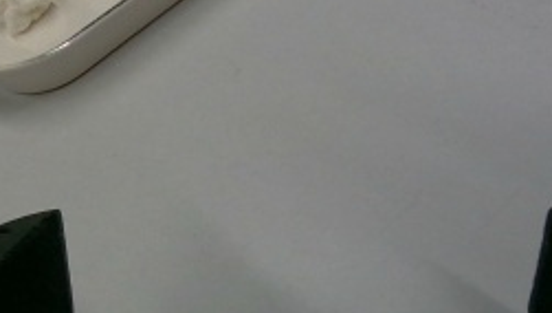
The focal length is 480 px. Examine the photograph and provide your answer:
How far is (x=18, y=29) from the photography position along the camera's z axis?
0.197 metres

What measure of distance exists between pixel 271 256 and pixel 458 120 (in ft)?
0.229

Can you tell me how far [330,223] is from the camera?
0.420ft

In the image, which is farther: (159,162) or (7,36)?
(7,36)

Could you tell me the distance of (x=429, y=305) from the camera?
0.364ft

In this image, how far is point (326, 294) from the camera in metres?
0.115

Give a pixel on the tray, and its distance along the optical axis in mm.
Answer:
(150, 12), 188 mm

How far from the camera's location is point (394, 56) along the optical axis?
16.6cm

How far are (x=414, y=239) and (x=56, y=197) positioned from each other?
4.18 inches

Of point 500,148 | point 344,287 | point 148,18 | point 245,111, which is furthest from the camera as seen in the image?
point 148,18

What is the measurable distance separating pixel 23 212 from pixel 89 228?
0.024 meters

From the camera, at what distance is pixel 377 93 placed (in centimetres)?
15.6

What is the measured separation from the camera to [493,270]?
0.115 m

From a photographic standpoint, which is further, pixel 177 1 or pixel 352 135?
pixel 177 1

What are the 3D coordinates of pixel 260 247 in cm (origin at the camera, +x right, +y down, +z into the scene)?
(-0.4, 2.4, 12.6)

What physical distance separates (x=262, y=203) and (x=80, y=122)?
76mm

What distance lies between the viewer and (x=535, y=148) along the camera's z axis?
0.136 meters

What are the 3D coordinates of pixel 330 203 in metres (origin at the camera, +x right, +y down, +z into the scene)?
(0.015, 0.013, 0.132)
